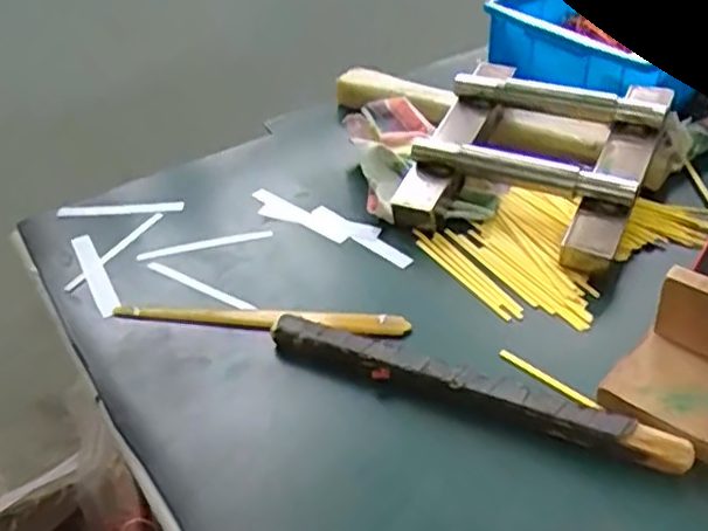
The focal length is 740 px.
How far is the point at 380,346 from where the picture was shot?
0.484m

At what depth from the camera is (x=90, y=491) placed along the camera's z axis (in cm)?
83.6

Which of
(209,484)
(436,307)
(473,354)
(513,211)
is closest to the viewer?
(209,484)

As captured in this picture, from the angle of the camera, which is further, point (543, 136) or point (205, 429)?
point (543, 136)

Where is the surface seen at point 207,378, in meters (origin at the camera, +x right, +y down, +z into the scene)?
(-0.097, 0.074, 0.485)

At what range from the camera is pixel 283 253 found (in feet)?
1.962

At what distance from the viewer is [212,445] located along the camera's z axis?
1.457ft

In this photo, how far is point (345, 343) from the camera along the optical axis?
0.489 m

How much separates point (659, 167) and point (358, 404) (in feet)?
1.124

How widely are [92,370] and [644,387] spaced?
357 millimetres

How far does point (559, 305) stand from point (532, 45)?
12.95 inches

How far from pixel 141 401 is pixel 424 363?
185mm

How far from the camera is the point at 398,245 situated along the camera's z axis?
596 mm

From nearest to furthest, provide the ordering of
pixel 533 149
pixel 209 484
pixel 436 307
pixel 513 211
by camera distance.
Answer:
pixel 209 484 < pixel 436 307 < pixel 513 211 < pixel 533 149

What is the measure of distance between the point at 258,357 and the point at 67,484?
46.5 centimetres

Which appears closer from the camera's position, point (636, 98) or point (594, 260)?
point (594, 260)

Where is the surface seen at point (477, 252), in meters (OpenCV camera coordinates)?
(0.098, -0.011, 0.584)

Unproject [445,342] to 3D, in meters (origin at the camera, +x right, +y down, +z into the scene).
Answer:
(0.062, 0.052, 0.499)

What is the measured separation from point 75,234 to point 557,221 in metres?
0.404

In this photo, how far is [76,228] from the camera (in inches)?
24.87

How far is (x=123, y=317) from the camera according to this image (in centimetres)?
54.2

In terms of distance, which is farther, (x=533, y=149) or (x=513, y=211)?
(x=533, y=149)

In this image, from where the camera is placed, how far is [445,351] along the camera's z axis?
1.596ft
